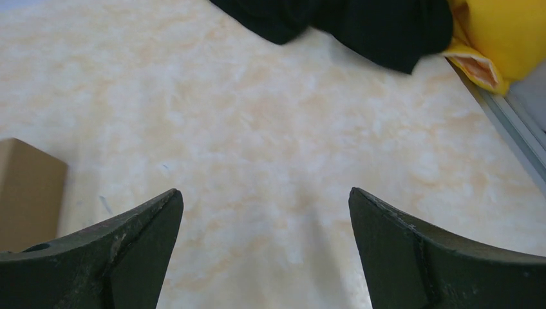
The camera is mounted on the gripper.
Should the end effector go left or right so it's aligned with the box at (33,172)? left
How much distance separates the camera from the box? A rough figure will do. 10 inches
